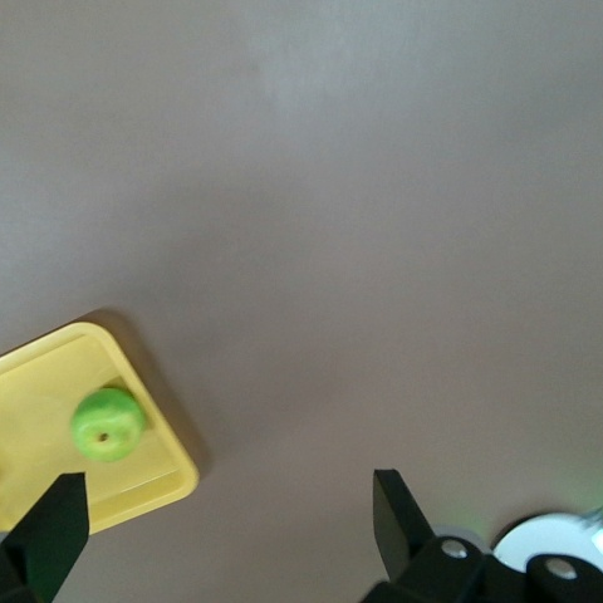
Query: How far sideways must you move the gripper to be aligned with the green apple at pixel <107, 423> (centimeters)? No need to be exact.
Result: 16 left
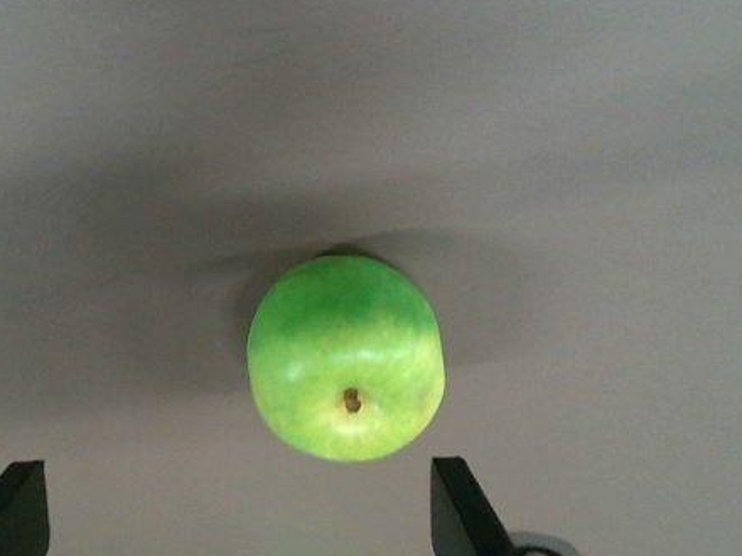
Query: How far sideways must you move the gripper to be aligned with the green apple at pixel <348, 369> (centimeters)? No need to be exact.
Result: 4 right
